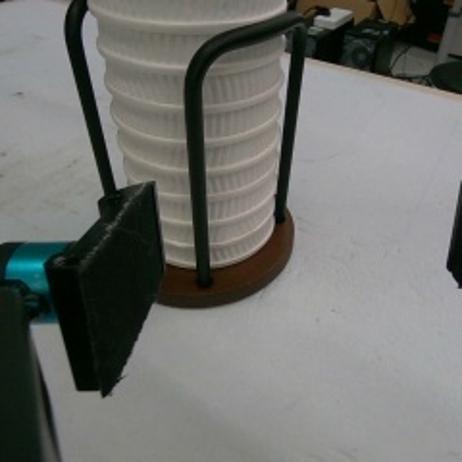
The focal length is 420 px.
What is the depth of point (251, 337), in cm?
19.6
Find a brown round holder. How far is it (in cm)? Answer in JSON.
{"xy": [241, 280], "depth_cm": 20.9}
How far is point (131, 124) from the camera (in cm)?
17.0
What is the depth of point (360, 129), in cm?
36.5
